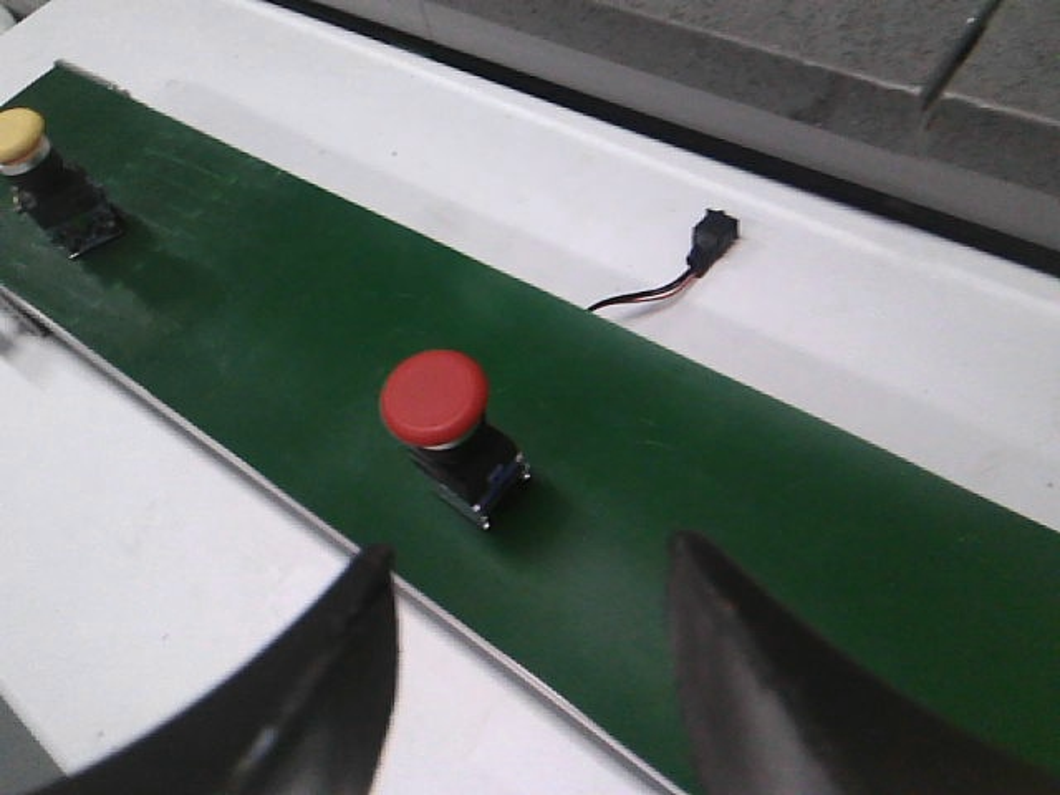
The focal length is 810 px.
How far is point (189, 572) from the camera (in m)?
0.416
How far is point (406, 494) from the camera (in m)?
0.339
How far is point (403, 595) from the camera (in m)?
0.389
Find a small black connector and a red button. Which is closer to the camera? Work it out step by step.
Small black connector: at (716, 232), depth ≈ 46.2 cm
Red button: at (433, 401), depth ≈ 27.0 cm
Comparison: 27.0 < 46.2
Closer: red button
